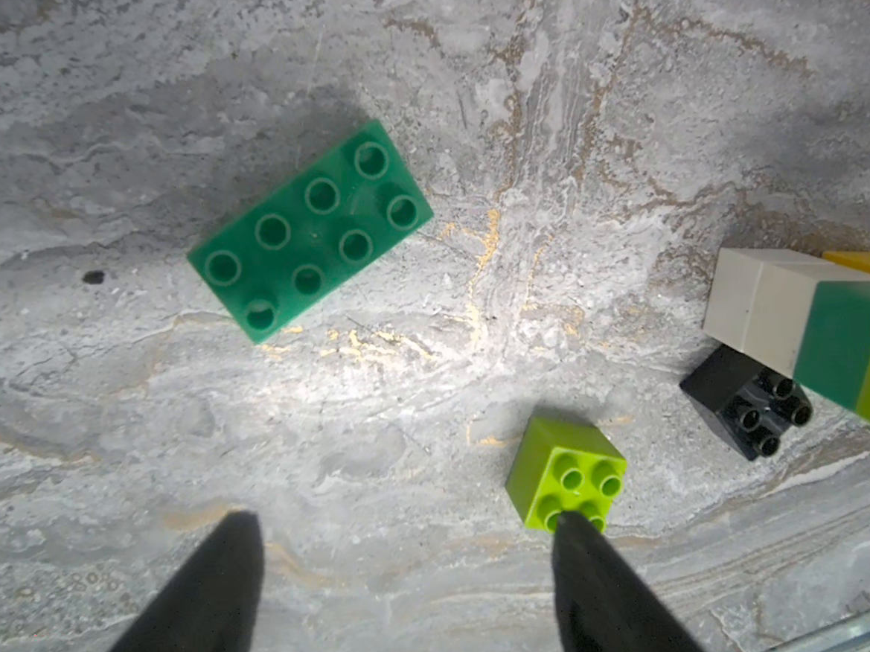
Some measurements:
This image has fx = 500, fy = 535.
is it lined up with the dark-green brick near (310,232) within 1 inch or not
No.
Suppose you drive the end effector forward by 5 inches. Would you still come up short of the dark-green brick near (310,232)?
No.
